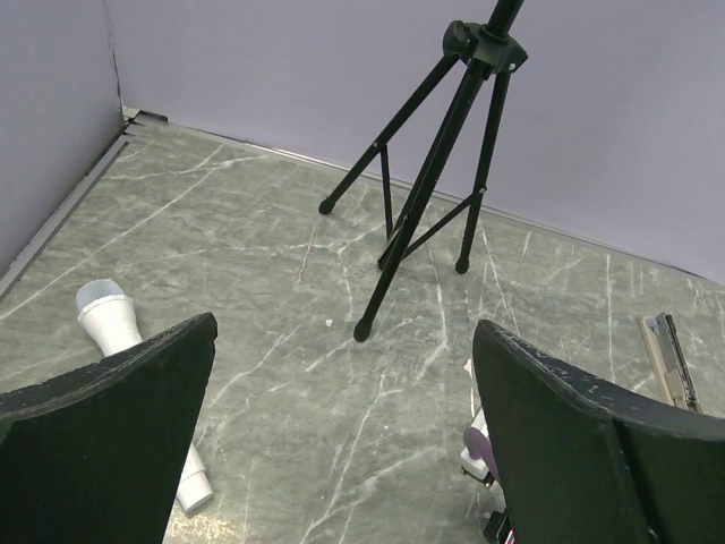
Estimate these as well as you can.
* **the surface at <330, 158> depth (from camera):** 28.1 inches
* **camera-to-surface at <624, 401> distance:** 3.1 inches
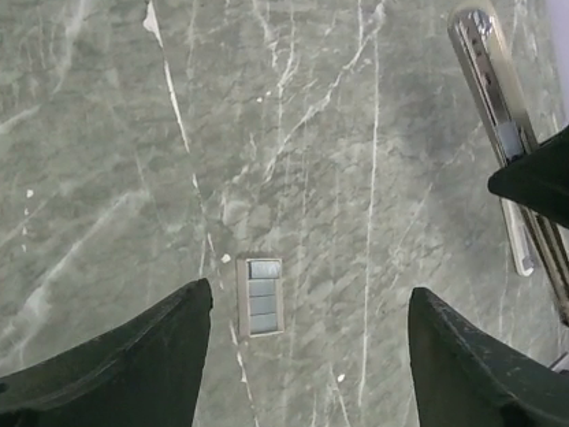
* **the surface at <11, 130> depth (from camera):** 11.9 inches
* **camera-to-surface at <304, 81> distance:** 17.1 inches
